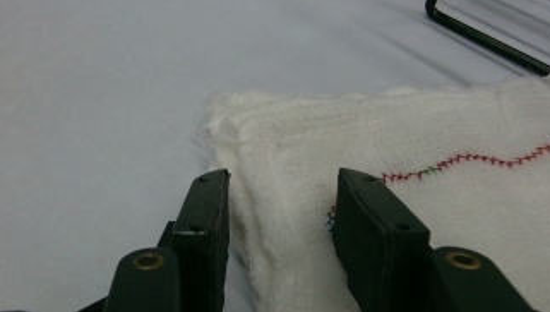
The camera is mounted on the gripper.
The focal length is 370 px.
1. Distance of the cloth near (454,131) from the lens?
128 millimetres.
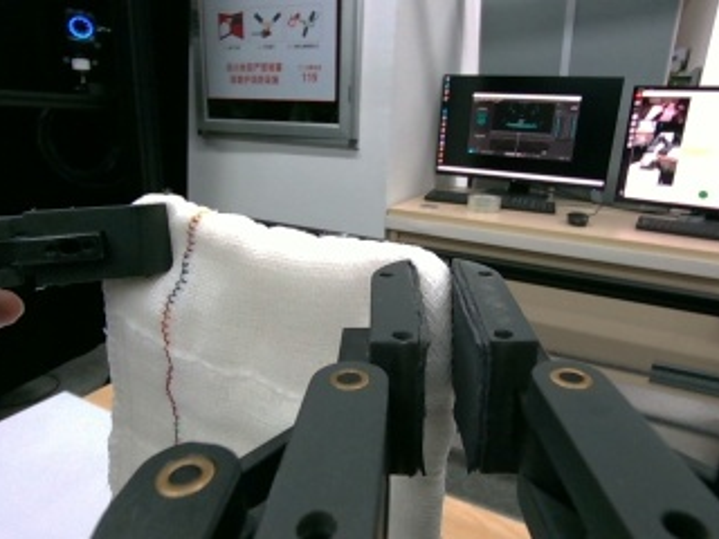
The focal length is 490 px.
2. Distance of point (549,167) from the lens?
1661 millimetres.
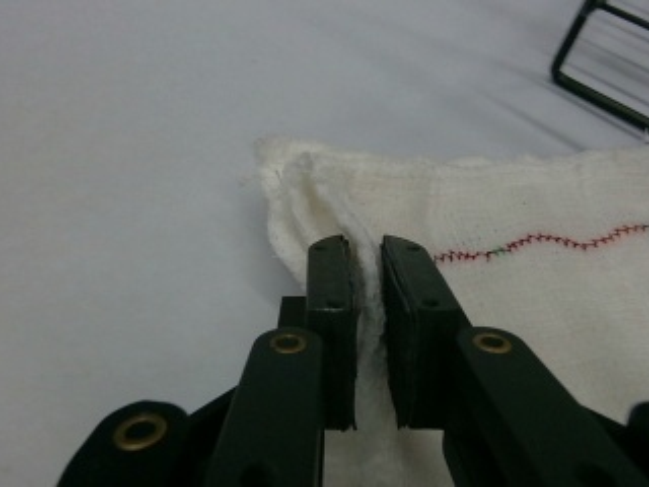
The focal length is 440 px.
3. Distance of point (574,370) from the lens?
97 millimetres.
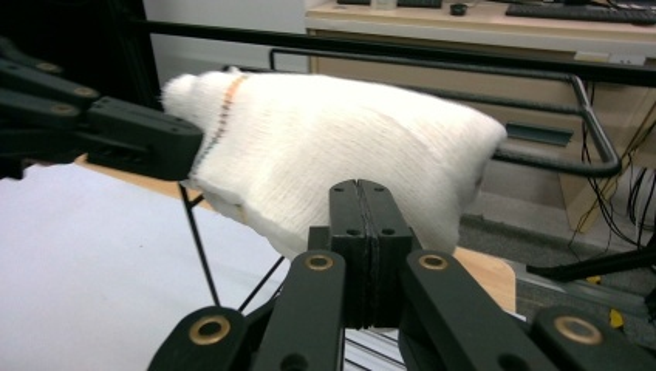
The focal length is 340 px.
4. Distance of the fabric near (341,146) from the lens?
125 millimetres.
